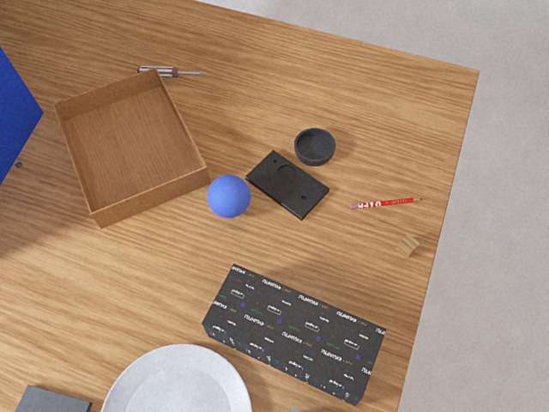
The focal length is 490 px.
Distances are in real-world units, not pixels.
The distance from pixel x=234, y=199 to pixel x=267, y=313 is 18.2 centimetres.
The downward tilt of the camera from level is 60 degrees.
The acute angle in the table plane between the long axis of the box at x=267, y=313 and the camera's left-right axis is 25 degrees.
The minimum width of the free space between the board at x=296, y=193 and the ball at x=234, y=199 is 2.5 centimetres.
